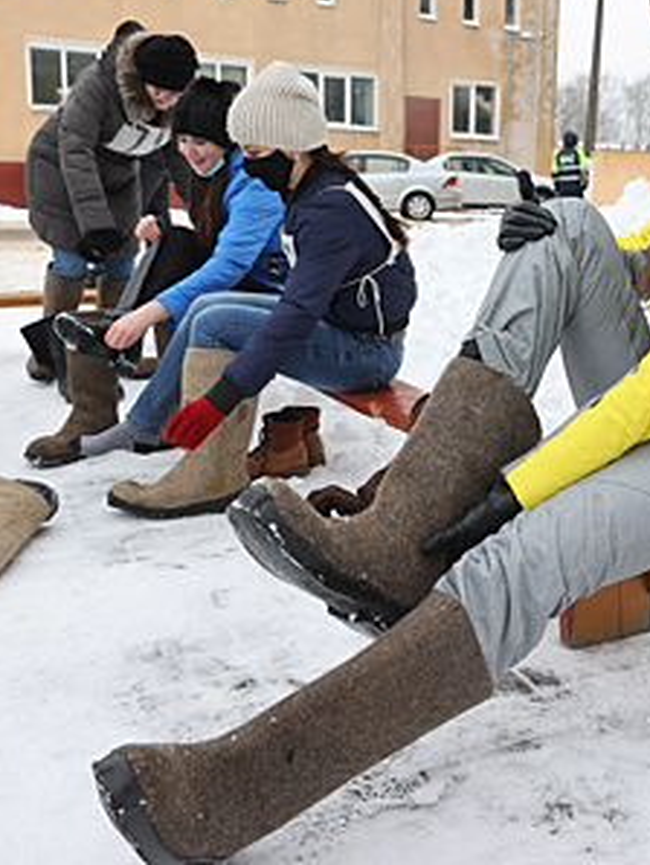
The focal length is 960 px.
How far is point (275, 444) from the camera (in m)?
3.182
